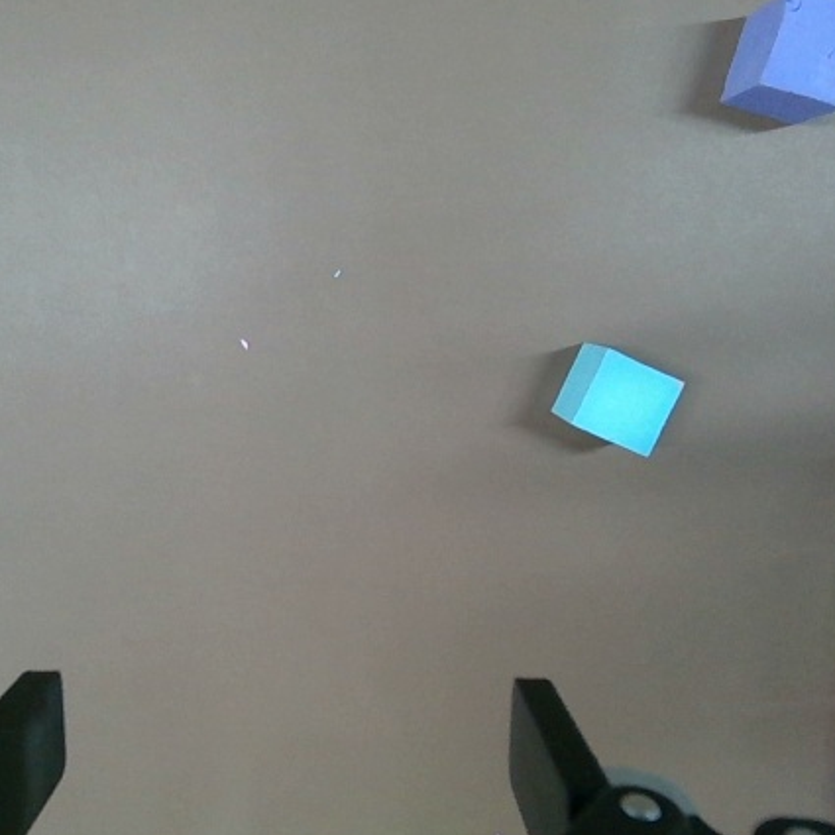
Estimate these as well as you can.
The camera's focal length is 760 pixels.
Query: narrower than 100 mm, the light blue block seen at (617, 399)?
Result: yes
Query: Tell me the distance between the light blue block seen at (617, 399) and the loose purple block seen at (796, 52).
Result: 251 mm
